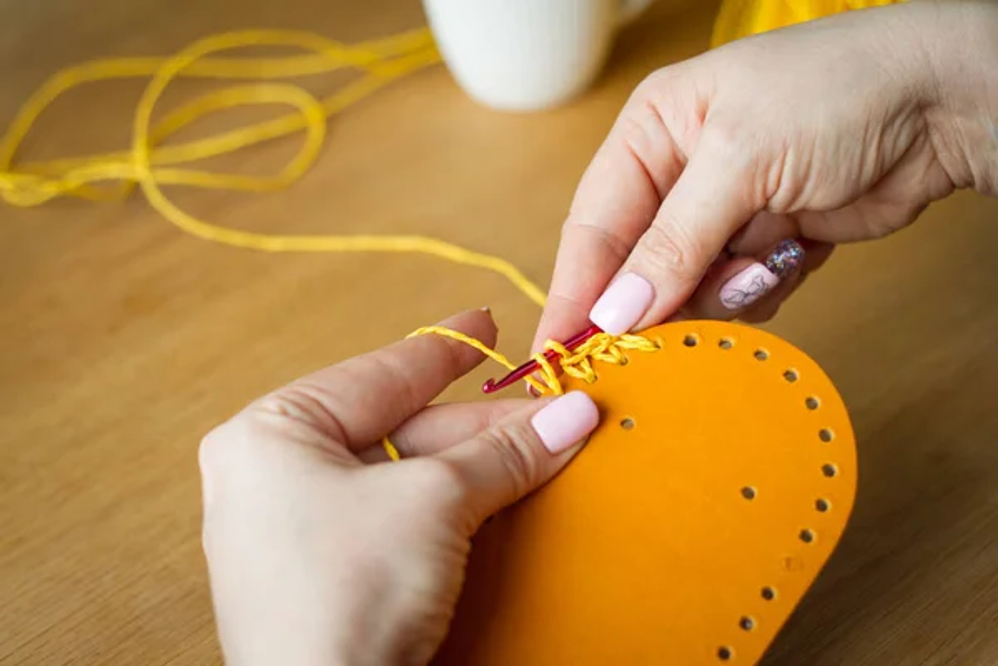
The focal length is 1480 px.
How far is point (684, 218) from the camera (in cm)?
36.0
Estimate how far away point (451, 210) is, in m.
0.468
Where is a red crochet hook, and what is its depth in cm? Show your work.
Location: (536, 365)
Edge pixels: (483, 392), (601, 328)
Apparent span = √((601 − 483)² + (392 − 328)²) = 134 px
Physical span ≈ 3.2 cm
Distance from the camera = focal length × physical span / apparent span = 1480 × 3.2 / 134 = 35.3 cm
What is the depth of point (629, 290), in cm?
35.8
